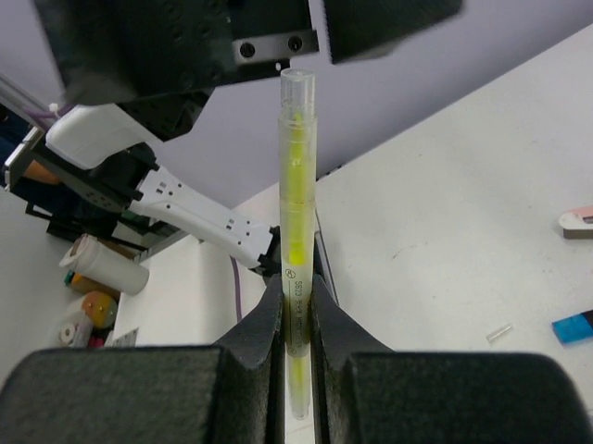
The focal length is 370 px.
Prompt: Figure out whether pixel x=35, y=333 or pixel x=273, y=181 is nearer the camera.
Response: Pixel x=273, y=181.

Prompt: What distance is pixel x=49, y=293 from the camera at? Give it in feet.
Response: Approximately 7.7 ft.

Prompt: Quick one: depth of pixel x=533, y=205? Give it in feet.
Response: Approximately 1.7 ft.

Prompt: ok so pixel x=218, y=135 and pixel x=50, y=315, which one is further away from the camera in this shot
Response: Pixel x=50, y=315.

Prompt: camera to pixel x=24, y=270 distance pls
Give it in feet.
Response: Approximately 7.4 ft.

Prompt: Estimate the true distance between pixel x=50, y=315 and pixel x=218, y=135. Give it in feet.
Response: Approximately 7.5 ft.

